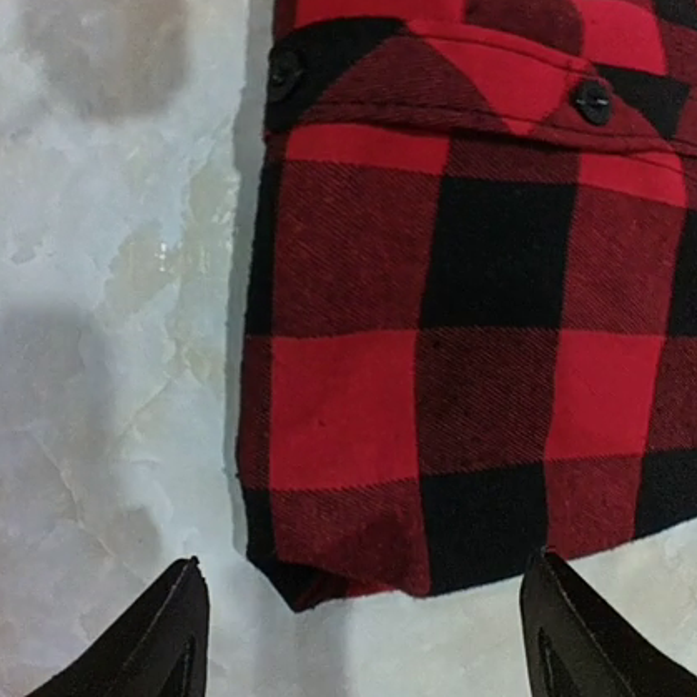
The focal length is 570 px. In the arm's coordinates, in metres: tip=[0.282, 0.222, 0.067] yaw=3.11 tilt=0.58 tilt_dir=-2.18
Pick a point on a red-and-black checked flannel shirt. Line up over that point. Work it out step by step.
Red-and-black checked flannel shirt: pixel (568, 313)
Going straight down, the gripper lands at: (312, 523)
Error right in the image ≈ 0.071 m
Error up in the image ≈ 0.048 m
Image right, in the arm's axes = (cos(yaw), sin(yaw)) = (cos(3.11), sin(3.11)) = (-1.000, 0.032)
Image up, in the arm's axes = (-sin(yaw), cos(yaw)) = (-0.032, -1.000)
Move = error right * image right + error up * image up = 0.071 * (-1.000, 0.032) + 0.048 * (-0.032, -1.000) = (-0.073, -0.046) m
Goal = tip + move = (0.282, 0.222) + (-0.073, -0.046) = (0.209, 0.176) m
Distance to move = sqrt((-0.073)^2 + (-0.046)^2) = 0.086 m
Lined up before moving (within 0.02 m)? 0.086 >= 0.02, so no
